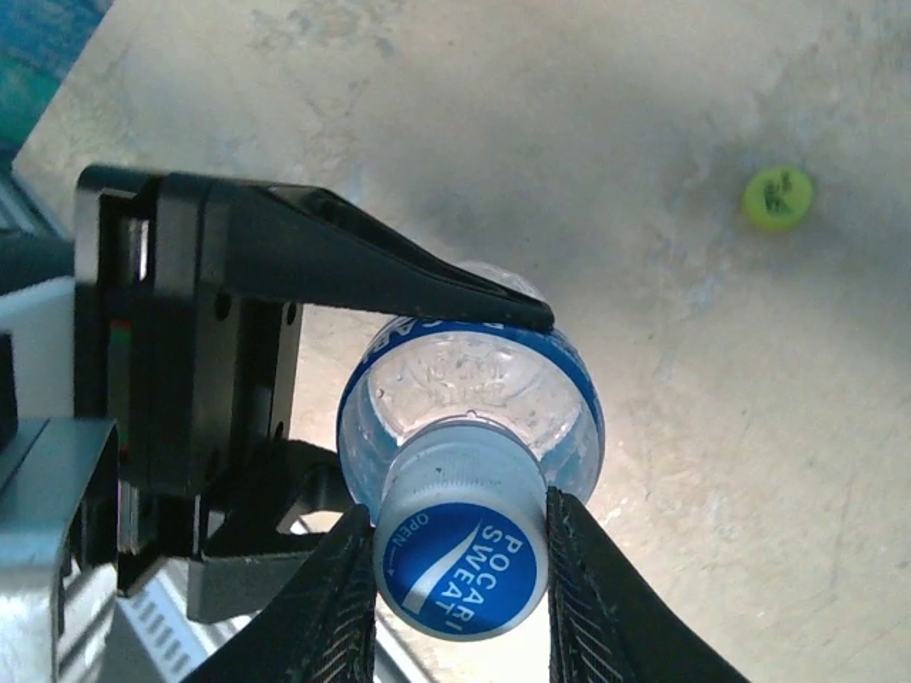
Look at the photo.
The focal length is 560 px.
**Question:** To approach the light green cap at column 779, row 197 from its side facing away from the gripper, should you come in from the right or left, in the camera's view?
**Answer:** right

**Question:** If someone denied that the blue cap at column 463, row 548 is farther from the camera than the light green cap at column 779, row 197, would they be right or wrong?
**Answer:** right

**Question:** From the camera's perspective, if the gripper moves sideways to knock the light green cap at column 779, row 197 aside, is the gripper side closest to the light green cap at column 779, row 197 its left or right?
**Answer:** right

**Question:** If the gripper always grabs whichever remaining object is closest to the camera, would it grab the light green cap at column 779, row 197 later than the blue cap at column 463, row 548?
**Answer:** yes

